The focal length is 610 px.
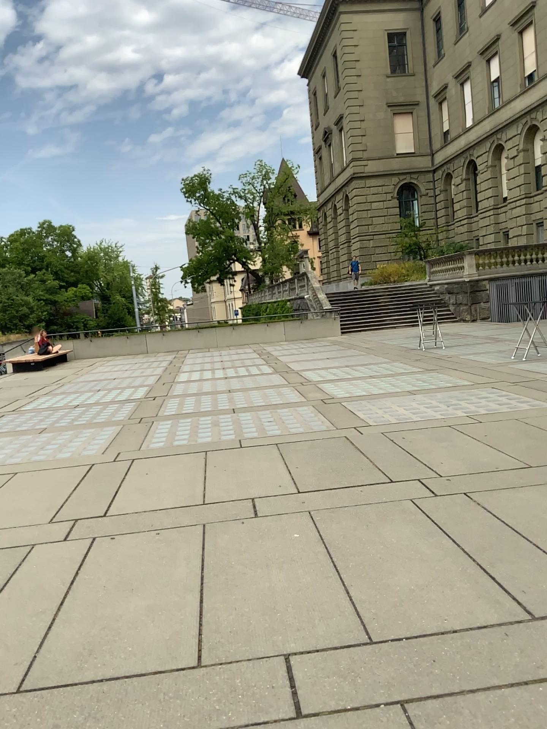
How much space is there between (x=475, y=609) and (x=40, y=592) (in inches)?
90.0

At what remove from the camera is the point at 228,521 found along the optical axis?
420 centimetres

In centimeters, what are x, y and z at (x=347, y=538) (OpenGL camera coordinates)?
(45, -108, -373)

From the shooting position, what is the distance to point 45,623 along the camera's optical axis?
299cm

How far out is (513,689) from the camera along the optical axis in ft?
7.36

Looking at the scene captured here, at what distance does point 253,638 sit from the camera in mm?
2719

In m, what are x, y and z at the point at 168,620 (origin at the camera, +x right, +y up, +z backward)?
(-0.51, -1.25, -2.93)

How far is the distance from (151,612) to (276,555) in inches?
33.2

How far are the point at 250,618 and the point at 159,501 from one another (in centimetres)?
202

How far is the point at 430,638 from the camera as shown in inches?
102

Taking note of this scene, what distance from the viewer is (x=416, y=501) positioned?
4.27m

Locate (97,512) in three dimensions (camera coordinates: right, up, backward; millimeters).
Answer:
(-1342, -1135, -4574)

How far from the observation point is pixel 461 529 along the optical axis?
12.2 feet

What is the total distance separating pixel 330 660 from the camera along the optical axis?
98.6 inches

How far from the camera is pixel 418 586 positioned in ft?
10.0
